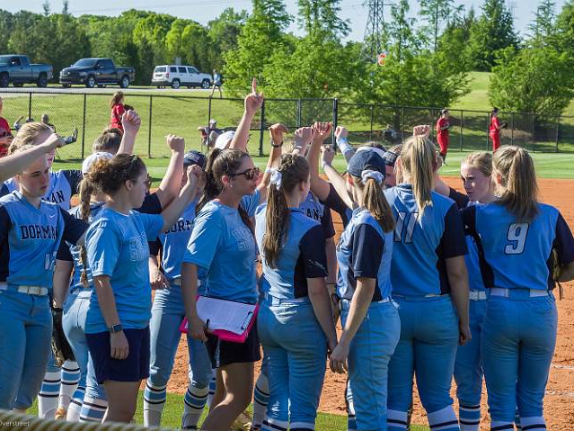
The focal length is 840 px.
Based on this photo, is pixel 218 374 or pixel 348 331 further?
pixel 218 374

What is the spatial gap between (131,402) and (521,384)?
2277 millimetres

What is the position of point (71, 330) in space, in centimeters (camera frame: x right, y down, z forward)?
(-122, 65, 476)

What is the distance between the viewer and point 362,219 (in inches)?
178

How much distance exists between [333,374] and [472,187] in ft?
9.01

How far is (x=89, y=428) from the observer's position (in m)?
1.79

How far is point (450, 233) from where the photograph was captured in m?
4.81

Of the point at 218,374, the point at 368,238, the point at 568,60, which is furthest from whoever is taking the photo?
the point at 568,60

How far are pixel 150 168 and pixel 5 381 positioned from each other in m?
21.2

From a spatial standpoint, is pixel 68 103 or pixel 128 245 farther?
pixel 68 103

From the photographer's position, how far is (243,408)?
498 centimetres

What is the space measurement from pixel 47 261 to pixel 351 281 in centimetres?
178

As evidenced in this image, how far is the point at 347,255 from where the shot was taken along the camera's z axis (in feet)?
15.2

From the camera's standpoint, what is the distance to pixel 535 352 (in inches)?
193

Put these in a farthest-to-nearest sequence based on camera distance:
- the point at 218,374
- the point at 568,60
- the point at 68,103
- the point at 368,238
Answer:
1. the point at 568,60
2. the point at 68,103
3. the point at 218,374
4. the point at 368,238

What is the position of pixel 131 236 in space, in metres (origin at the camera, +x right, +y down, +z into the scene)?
(-0.85, 0.11, 4.60)

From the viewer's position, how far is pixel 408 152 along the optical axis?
16.0ft

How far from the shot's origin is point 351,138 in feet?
147

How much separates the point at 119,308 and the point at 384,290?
1.46 m

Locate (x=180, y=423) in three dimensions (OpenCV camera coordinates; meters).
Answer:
(-0.79, 1.53, 6.21)

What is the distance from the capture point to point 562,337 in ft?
28.4

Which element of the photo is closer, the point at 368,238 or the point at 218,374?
the point at 368,238

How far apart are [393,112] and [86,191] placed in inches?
1771
